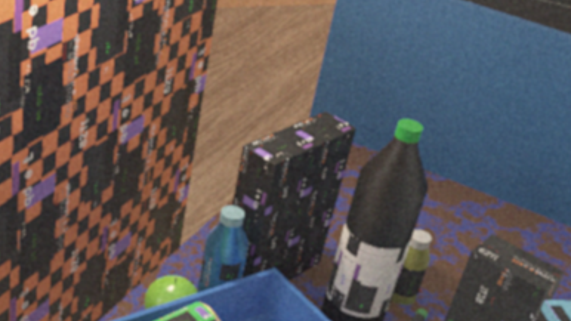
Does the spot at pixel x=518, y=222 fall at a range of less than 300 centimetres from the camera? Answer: yes
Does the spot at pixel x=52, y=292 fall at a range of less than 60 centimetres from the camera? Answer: no
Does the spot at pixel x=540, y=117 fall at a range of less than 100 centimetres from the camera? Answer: no
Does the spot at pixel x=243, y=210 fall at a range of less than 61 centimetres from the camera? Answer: no
